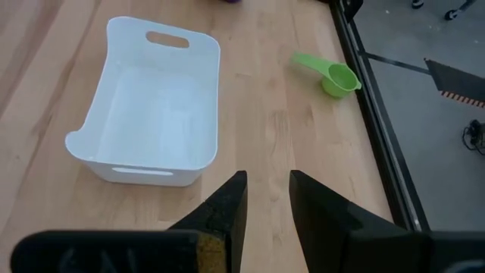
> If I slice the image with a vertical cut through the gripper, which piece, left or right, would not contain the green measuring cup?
Left
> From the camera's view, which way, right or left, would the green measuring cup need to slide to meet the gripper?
Left
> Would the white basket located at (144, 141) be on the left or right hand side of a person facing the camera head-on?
Right
